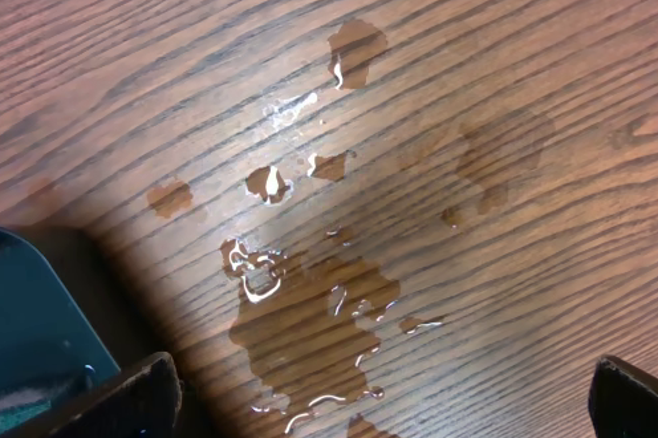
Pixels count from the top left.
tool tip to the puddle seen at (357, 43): 5.8in
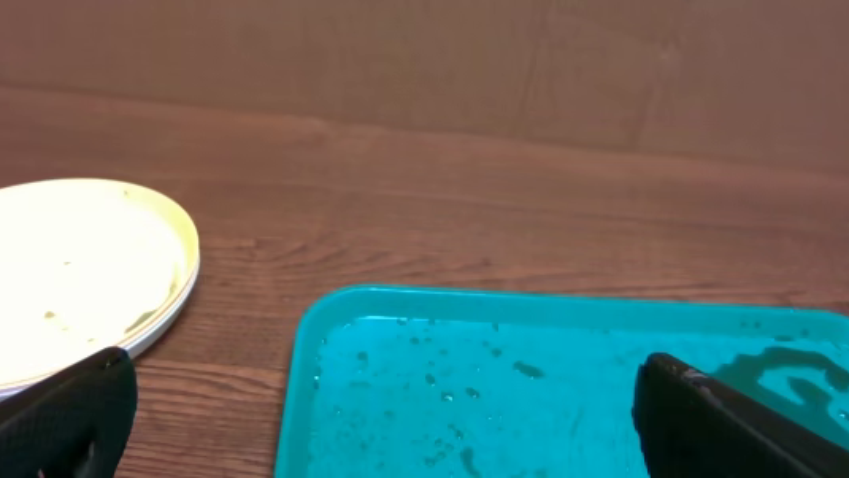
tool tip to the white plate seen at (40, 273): 12.7in
